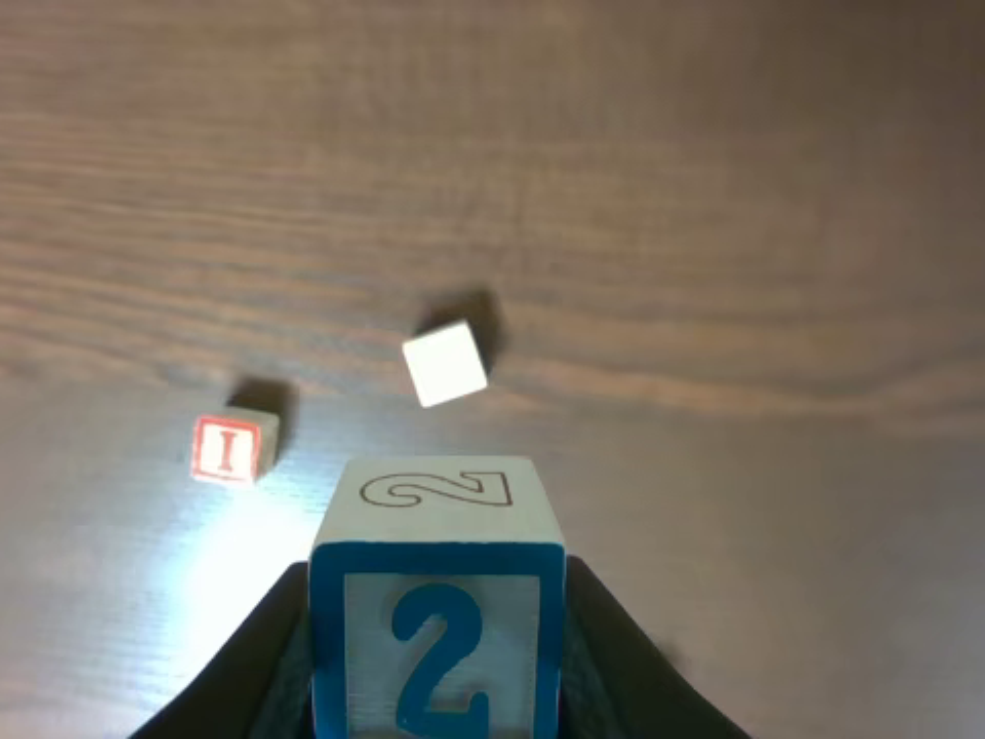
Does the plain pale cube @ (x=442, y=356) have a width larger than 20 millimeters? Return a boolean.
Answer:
True
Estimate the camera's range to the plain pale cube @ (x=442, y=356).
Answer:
293 millimeters
